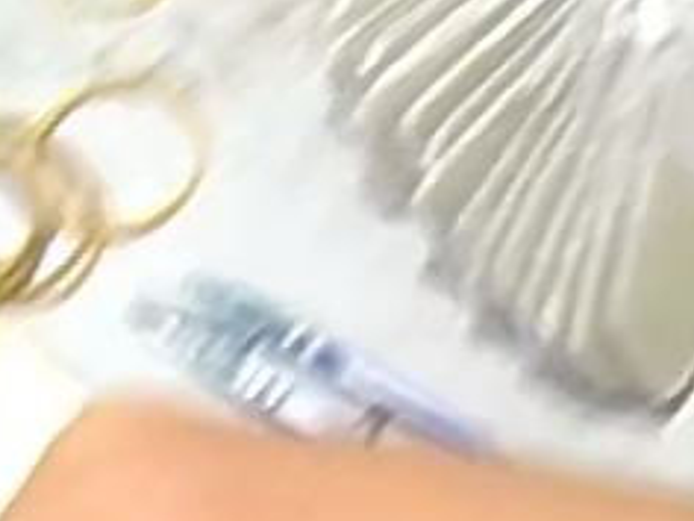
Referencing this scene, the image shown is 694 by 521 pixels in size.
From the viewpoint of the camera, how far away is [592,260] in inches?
18.00

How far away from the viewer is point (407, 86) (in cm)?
48.3

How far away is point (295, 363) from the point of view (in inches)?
18.30

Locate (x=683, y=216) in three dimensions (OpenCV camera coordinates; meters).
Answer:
(0.077, -0.010, 0.465)

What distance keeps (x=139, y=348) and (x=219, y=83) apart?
0.075m

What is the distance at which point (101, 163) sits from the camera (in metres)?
0.486

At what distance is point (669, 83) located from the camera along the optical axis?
464 mm

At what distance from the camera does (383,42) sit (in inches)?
19.27

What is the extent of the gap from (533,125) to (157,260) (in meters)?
0.095

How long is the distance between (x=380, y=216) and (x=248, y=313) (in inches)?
1.62

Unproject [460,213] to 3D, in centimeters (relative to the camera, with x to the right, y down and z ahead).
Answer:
(2.6, -1.1, 46.7)

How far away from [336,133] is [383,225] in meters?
0.026

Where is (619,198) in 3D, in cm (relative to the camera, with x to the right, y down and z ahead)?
(6.2, -1.4, 45.8)

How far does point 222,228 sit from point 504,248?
0.229 feet

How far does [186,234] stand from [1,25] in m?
0.073

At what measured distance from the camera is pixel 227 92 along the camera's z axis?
499mm

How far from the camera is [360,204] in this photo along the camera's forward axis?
48.8 centimetres

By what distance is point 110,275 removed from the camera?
1.561 ft
